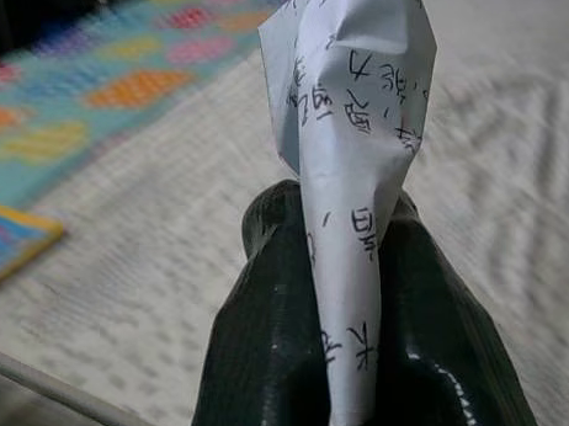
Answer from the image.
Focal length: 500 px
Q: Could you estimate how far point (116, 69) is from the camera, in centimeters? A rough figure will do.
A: Point (116, 69) sits about 84cm away.
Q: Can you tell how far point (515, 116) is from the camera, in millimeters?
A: About 525mm from the camera.
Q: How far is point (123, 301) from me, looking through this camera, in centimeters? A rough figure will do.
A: I'd say 38cm.
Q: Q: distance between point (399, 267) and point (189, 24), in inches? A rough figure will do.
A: 41in
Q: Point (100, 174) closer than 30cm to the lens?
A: no
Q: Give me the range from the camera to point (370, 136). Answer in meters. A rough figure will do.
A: 0.07m or so.
